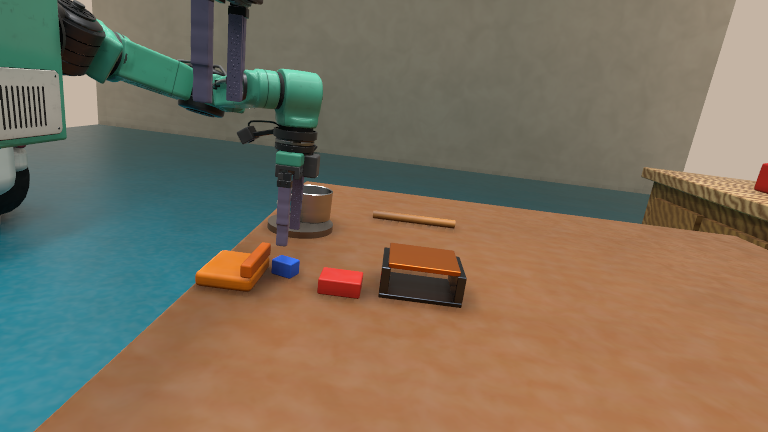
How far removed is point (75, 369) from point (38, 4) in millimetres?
1593

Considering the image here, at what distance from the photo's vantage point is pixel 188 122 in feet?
24.924

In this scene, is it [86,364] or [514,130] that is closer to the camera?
[86,364]

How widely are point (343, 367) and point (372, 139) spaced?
7.159 m

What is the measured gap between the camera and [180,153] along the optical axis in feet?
19.831

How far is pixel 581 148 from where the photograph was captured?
24.422ft

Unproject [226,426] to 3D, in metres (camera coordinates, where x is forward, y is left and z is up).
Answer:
(0.432, 0.153, -0.205)

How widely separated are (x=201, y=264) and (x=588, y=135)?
669.4 cm

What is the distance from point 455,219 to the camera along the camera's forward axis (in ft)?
4.202

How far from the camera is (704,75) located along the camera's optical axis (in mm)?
7062

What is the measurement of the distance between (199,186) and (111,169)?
3.537 ft

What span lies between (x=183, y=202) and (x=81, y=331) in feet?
6.980

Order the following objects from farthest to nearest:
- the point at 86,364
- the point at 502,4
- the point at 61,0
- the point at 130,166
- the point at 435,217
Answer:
the point at 502,4 → the point at 130,166 → the point at 86,364 → the point at 435,217 → the point at 61,0

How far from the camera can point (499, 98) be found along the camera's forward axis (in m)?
7.283

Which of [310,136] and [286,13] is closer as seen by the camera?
[310,136]

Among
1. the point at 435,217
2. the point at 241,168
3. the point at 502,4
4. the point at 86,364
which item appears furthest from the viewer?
the point at 502,4

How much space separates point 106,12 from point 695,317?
8837 millimetres

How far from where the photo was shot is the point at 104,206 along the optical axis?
3547mm

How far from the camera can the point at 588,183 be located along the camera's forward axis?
759.6 cm

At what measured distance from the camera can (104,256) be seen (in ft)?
8.750

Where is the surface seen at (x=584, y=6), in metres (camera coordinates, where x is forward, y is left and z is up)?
(6.867, -3.101, 3.240)

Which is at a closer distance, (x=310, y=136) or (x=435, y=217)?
(x=310, y=136)

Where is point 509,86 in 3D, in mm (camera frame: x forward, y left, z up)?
(7227, -2043, 2108)
